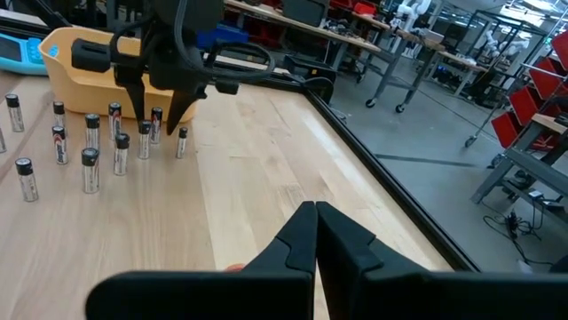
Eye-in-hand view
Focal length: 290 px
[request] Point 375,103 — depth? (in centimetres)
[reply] Measured from the camera, point 375,103 is 355.9 cm away.
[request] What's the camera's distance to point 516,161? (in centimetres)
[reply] Point 516,161 sits 212.2 cm from the camera.
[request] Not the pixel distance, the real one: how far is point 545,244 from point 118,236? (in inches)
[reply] The Euclidean distance from point 545,244 to point 118,236 measures 106.7 in.
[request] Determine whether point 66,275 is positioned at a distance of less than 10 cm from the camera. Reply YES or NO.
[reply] NO
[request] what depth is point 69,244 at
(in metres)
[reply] Relative to the camera, point 69,244 sits at a depth of 0.239 m.
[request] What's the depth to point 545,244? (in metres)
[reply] Point 545,244 is at a depth of 2.024 m.
